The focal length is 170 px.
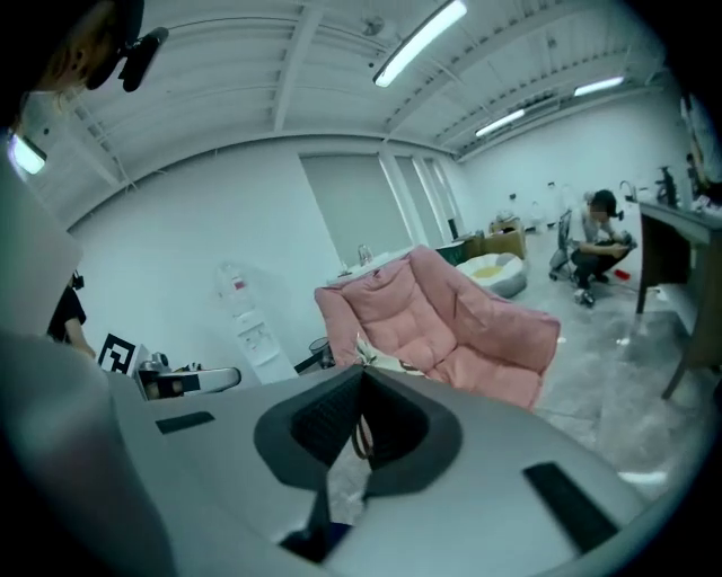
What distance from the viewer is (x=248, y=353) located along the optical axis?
1172 mm

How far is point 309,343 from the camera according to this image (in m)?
1.759

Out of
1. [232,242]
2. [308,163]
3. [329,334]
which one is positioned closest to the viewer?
[329,334]

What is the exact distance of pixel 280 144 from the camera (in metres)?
1.662

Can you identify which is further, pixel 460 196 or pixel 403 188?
pixel 460 196

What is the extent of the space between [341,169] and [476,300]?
2.489m

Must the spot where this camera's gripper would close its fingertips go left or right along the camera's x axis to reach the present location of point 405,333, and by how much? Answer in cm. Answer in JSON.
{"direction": "right", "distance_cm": 20.1}

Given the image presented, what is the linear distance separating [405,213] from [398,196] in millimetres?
319

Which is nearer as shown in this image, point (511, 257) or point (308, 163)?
point (511, 257)

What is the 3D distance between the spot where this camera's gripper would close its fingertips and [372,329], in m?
0.619

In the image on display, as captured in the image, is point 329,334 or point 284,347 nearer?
point 329,334

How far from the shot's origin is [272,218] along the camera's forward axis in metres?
1.624

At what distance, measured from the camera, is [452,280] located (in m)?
0.686

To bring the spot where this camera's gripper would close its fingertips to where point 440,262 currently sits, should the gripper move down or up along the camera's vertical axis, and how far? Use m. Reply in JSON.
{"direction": "up", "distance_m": 0.161}

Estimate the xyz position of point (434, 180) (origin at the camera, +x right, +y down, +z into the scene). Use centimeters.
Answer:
(164.7, -233.8, 328.9)

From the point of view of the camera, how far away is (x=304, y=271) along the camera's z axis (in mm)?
1781

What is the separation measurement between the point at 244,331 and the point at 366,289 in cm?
109.6

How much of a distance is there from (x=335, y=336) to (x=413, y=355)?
33.5 cm

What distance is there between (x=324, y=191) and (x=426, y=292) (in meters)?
1.948

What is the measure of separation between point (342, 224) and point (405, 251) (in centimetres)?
87.7

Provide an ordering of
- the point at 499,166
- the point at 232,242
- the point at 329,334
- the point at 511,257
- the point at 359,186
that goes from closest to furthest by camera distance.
1. the point at 329,334
2. the point at 232,242
3. the point at 511,257
4. the point at 359,186
5. the point at 499,166

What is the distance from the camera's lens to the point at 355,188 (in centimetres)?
229.0

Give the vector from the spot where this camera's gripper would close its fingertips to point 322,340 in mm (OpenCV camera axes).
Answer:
(-398, 525, 1569)

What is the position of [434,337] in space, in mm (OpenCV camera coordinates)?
(313, 225, 674)

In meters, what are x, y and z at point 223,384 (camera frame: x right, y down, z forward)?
(-0.171, 0.125, 0.159)

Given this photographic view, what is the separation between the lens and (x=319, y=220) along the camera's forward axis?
1.907 metres

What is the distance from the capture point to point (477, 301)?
0.580 meters
